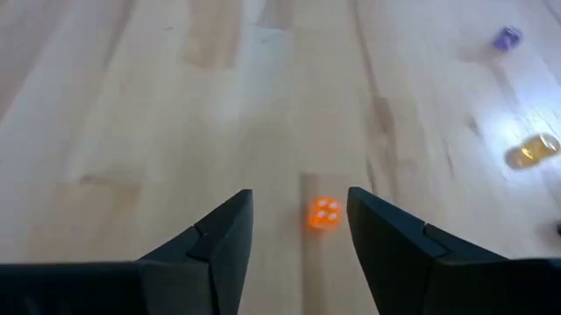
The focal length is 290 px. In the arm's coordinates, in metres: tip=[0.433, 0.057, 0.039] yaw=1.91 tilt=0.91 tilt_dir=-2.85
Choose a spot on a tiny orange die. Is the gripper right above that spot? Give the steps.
Tiny orange die: pixel (323, 213)
Going straight down, the gripper lands at: (293, 238)
Error right in the image ≈ 0.016 m
Error up in the image ≈ 0.012 m
Image right, in the arm's axes = (cos(yaw), sin(yaw)) = (cos(1.91), sin(1.91)) = (-0.333, 0.943)
Image up, in the arm's axes = (-sin(yaw), cos(yaw)) = (-0.943, -0.333)
Move = error right × image right + error up × image up = 0.016 × (-0.333, 0.943) + 0.012 × (-0.943, -0.333) = (-0.017, 0.011) m
New position = tip + move = (0.433, 0.057) + (-0.017, 0.011) = (0.416, 0.068) m
Distance to move = √((-0.017)² + 0.011²) = 0.02025 m
Lined up (within 0.02 m)? 0.02025 ≥ 0.02, so no
